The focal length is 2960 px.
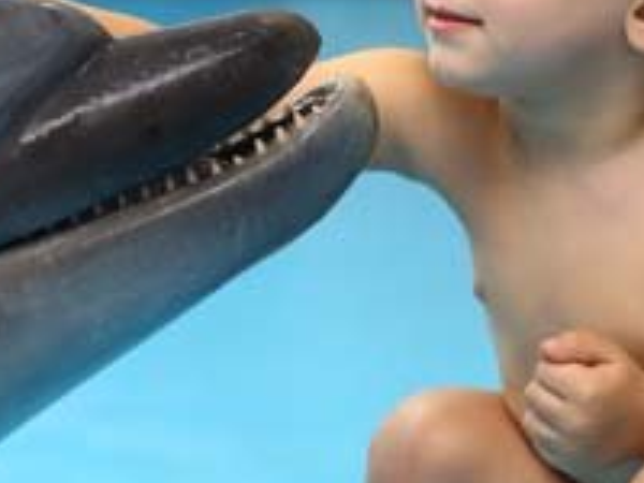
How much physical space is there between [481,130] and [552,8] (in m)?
0.30

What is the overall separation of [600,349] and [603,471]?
18 centimetres

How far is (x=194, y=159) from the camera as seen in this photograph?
2592mm

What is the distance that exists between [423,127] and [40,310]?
2.81 feet

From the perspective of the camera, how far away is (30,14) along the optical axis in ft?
8.04

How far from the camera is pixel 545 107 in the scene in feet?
10.0

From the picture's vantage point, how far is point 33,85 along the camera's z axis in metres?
2.41

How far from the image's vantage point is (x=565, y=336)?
2.90m

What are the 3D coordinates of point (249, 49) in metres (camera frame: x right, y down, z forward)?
(-0.06, -0.17, 2.61)

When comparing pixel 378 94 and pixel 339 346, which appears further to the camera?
pixel 339 346

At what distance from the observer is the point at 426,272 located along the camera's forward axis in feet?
18.5

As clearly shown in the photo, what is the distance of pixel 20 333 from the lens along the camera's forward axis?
7.92 ft

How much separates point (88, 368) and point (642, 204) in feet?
2.38

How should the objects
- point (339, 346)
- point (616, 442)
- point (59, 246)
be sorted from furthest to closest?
point (339, 346) > point (616, 442) > point (59, 246)

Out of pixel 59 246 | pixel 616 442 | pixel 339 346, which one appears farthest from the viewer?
pixel 339 346

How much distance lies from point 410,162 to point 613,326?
0.32 m

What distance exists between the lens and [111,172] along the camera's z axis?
8.11 feet

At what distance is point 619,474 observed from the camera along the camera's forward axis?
9.92ft

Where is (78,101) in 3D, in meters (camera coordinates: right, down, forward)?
(-0.20, -0.12, 2.46)

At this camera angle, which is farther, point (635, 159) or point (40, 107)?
point (635, 159)

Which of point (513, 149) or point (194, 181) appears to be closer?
point (194, 181)

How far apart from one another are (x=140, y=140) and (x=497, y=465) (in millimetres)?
772

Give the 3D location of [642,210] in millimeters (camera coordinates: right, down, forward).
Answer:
(318, -31, 2998)
